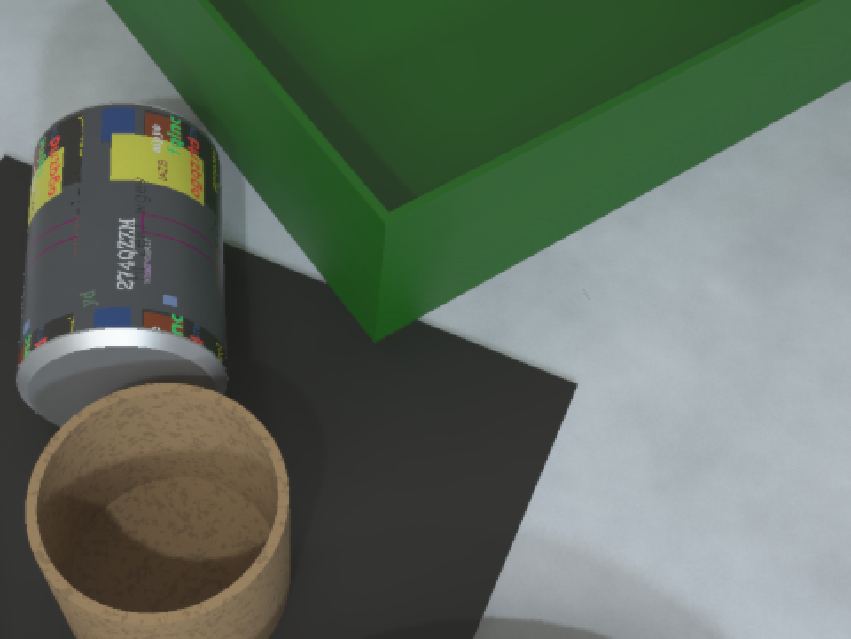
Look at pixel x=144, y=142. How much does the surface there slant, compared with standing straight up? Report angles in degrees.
approximately 73°
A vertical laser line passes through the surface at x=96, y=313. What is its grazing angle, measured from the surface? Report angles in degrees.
approximately 84°
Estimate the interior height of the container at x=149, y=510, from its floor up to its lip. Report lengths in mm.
approximately 64 mm
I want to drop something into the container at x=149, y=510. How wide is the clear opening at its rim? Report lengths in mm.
approximately 74 mm
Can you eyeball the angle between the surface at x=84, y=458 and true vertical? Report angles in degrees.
approximately 0°
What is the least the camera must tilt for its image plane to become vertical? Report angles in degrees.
approximately 56°
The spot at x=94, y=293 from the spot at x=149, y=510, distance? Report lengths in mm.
approximately 86 mm
